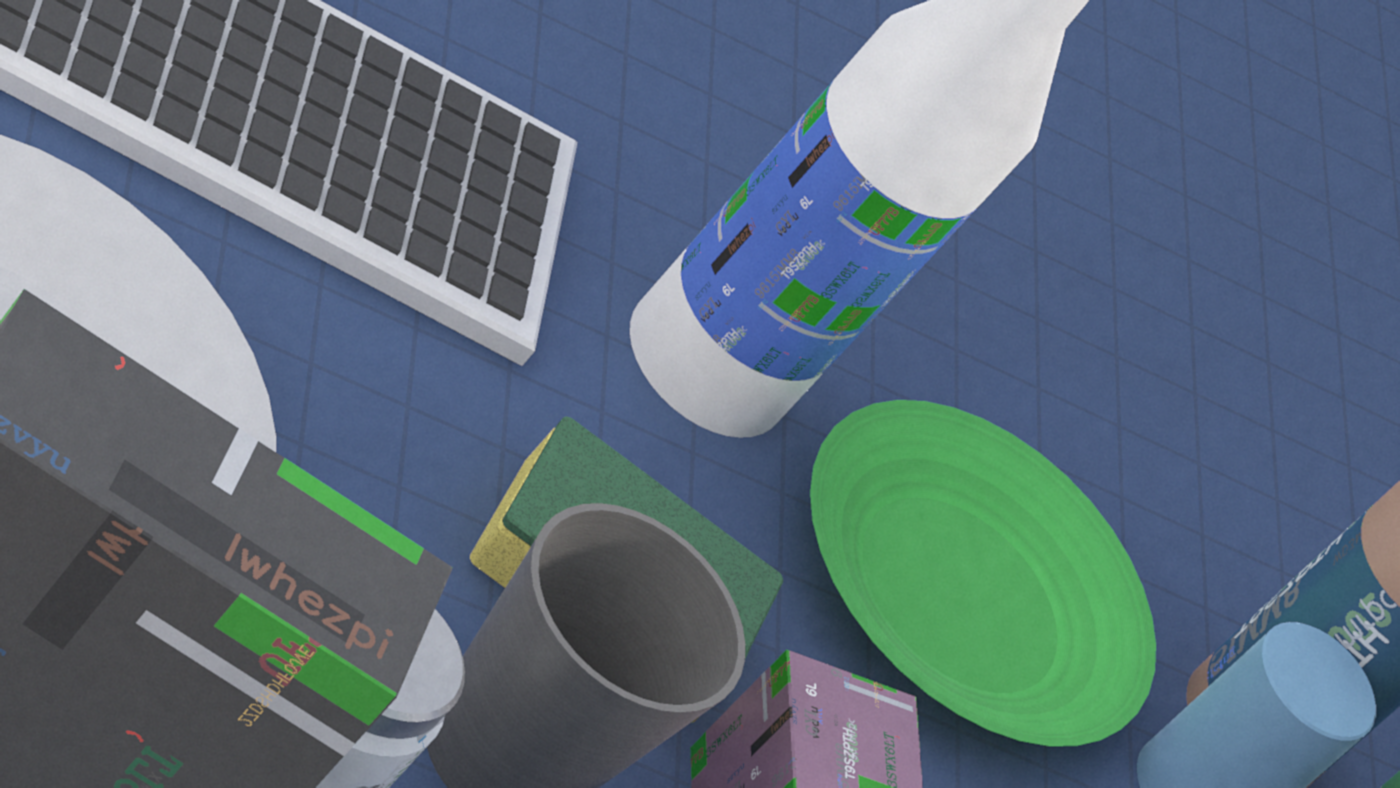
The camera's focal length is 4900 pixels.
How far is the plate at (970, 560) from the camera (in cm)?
201.2
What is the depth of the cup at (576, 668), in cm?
177.4
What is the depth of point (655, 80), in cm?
212.7
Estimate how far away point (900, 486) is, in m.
2.041
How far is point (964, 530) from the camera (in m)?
2.050
